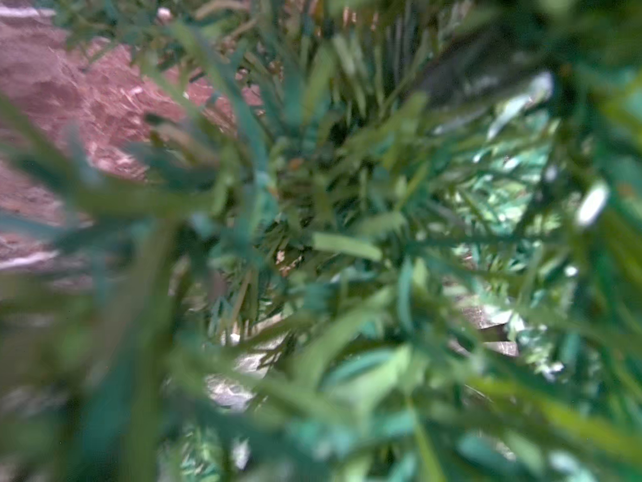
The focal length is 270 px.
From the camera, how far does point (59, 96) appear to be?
207mm

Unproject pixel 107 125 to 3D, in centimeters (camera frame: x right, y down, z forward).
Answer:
(-16.8, -8.6, 21.6)

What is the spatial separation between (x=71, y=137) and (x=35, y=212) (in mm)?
57

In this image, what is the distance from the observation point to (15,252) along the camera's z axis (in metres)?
0.18

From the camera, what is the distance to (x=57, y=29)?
0.21 meters

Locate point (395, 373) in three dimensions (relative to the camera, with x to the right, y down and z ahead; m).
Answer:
(0.014, 0.023, 0.050)

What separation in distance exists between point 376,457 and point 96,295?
53 mm

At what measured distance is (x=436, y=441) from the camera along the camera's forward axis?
0.139 feet

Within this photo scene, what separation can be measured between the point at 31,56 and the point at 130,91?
0.205ft

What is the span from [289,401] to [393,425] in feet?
0.06

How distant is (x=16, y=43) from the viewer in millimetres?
202

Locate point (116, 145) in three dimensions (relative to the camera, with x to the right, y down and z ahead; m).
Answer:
(-0.161, -0.071, 0.216)

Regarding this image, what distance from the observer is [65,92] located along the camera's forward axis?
209 millimetres

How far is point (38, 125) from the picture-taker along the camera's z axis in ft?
0.65

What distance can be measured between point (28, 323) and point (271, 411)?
4.2cm

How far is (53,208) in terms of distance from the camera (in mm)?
192

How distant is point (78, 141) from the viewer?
0.665 feet
